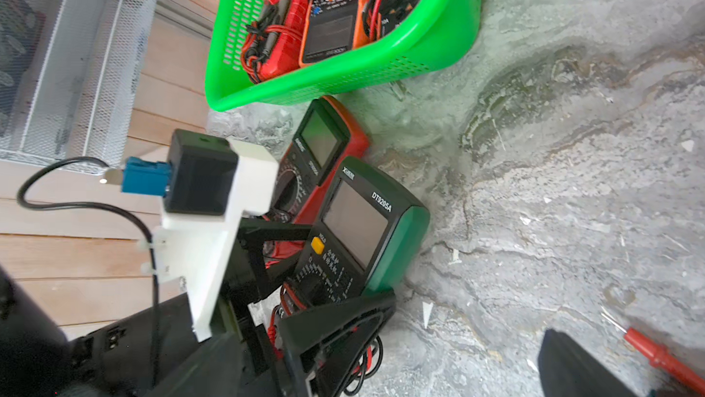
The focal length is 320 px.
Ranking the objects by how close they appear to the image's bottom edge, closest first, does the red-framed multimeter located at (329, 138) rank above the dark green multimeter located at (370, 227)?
no

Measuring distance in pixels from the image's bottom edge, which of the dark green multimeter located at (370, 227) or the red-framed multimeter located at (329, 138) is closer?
the dark green multimeter

